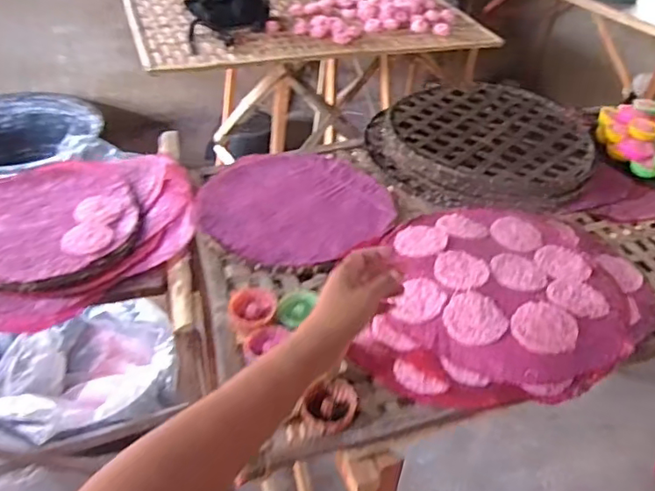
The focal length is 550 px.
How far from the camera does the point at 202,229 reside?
93.8 centimetres

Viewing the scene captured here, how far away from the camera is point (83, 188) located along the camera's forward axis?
3.599 feet

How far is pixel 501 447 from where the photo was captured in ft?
5.70

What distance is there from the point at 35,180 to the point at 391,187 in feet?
2.31

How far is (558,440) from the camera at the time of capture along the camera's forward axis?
69.05 inches

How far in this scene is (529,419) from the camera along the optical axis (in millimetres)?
1779

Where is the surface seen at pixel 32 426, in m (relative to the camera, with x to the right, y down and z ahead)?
(-0.789, 0.485, 1.474)

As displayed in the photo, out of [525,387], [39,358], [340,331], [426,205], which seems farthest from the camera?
[39,358]

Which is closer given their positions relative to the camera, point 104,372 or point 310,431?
point 310,431

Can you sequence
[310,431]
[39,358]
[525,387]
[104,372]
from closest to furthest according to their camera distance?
[310,431] → [525,387] → [39,358] → [104,372]

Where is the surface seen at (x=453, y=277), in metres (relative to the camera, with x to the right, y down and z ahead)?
(0.181, 0.046, 0.790)

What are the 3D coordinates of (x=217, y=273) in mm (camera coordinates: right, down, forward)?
(-172, 45, 862)

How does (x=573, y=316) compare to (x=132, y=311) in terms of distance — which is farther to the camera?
(x=132, y=311)

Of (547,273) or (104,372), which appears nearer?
(547,273)

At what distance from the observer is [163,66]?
5.481ft

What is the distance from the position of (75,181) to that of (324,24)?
1174mm

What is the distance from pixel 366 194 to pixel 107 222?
1.586 feet

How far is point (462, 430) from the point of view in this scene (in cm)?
175.0

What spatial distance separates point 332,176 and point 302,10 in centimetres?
123.8

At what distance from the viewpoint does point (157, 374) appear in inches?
64.50

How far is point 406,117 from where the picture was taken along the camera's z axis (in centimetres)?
115.1

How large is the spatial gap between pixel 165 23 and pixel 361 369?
1621 millimetres

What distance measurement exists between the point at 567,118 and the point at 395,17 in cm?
102.6
